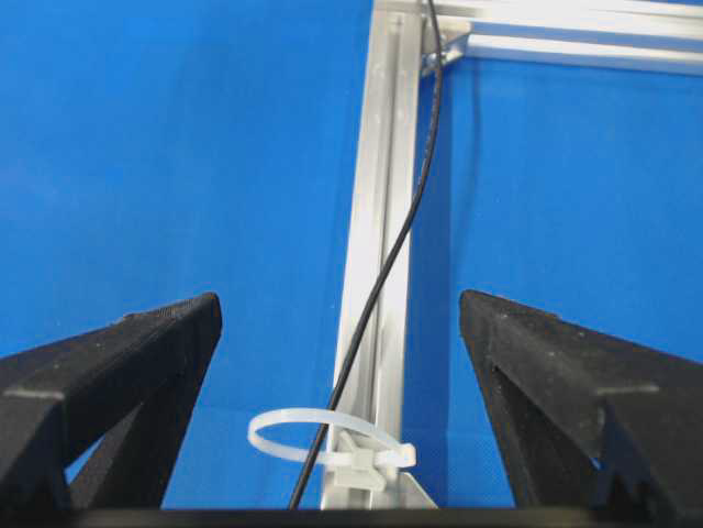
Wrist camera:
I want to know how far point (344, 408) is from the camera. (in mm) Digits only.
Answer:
284
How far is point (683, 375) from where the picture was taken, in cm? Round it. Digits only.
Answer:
9
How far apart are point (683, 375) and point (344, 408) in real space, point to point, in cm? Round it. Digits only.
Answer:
20
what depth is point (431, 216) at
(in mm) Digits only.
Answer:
362
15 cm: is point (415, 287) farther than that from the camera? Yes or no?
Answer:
Yes
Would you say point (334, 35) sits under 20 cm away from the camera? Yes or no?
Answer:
No
